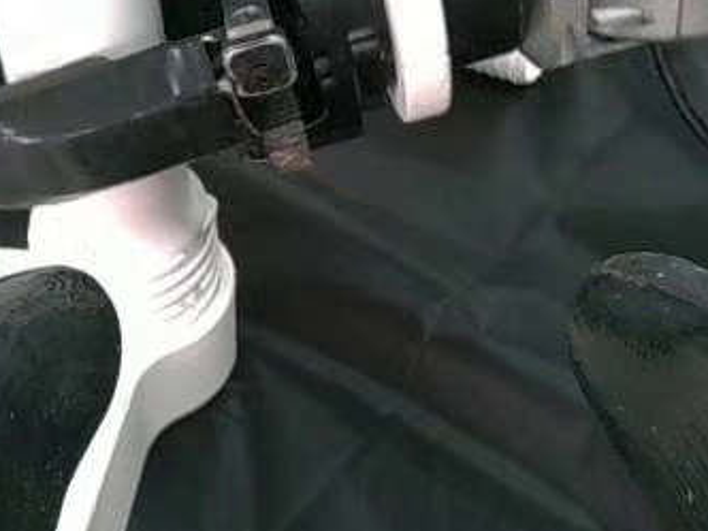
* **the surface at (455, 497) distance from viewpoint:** 10.0 inches.
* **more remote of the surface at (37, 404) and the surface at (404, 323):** The surface at (404, 323).
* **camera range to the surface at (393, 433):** 10.5 inches.
